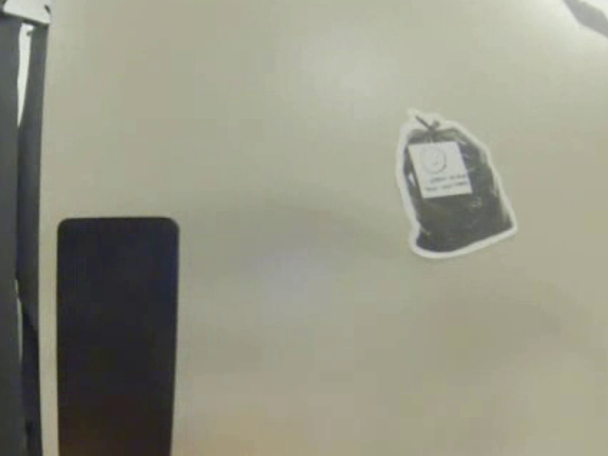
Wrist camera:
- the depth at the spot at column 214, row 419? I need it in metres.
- Approximately 0.142m.
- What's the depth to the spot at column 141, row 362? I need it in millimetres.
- About 103mm from the camera.
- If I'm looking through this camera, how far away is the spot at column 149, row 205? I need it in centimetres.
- Roughly 16.3cm from the viewpoint.
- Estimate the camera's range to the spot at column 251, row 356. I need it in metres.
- Close to 0.148m.
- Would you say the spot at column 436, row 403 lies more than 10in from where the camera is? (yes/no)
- No
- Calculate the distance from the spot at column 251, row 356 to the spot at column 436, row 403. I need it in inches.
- It comes to 2.7in.
